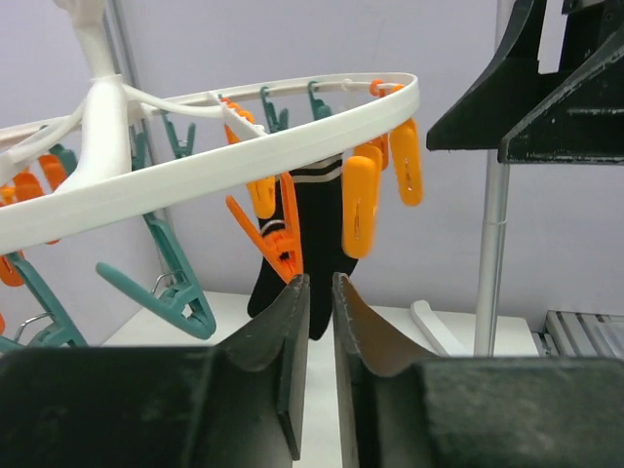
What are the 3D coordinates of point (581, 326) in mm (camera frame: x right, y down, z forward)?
(432, 149, 615)

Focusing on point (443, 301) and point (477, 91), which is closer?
point (477, 91)

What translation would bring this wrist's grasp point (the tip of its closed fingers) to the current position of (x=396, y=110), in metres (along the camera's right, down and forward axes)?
(0.041, -0.085, 0.052)

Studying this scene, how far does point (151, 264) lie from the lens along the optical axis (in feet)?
2.54

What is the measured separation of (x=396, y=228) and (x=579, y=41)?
1.458 feet

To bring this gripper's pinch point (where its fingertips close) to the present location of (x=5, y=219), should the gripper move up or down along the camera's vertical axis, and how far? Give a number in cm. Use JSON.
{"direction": "up", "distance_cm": 2.4}

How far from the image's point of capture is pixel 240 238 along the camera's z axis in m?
0.75

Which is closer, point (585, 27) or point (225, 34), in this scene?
point (585, 27)

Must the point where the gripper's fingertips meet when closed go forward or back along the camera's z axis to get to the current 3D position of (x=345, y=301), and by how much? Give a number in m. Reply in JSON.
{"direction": "back", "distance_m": 0.039}

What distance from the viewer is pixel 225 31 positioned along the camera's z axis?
0.60 metres

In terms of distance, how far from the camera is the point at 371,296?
0.73 meters

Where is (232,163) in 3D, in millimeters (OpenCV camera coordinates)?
(-35, -29, 156)

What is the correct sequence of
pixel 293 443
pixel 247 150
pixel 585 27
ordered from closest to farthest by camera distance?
pixel 293 443 → pixel 247 150 → pixel 585 27

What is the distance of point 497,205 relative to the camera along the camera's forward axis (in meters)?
0.39

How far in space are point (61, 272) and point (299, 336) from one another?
61.3cm

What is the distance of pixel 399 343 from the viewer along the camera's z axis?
8.0 cm

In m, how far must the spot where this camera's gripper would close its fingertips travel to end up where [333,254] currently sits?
0.29

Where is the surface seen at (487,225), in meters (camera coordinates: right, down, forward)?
(0.180, -0.009, 0.402)

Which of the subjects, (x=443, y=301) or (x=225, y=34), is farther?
(x=443, y=301)

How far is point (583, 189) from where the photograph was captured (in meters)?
0.56

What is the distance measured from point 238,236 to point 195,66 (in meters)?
0.31

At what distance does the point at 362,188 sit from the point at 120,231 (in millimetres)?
612

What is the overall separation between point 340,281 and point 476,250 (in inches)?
22.67

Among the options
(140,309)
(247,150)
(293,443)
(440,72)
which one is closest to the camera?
(293,443)

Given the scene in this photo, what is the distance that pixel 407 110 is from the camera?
20.8 cm

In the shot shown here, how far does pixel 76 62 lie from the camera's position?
579 mm

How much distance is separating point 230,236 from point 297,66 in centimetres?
34.3
